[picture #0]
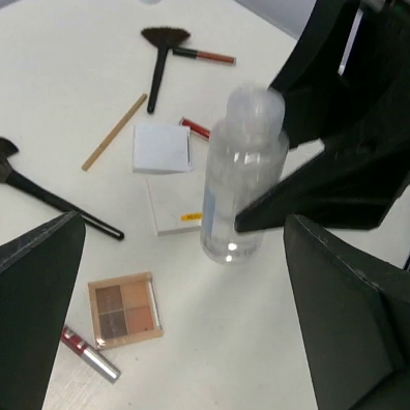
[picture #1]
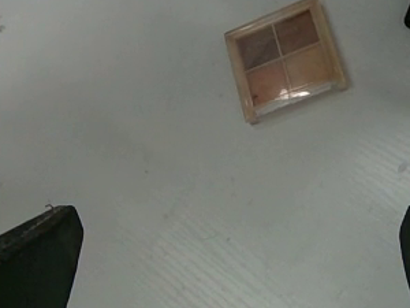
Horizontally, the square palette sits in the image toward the right.
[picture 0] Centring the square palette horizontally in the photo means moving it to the right.
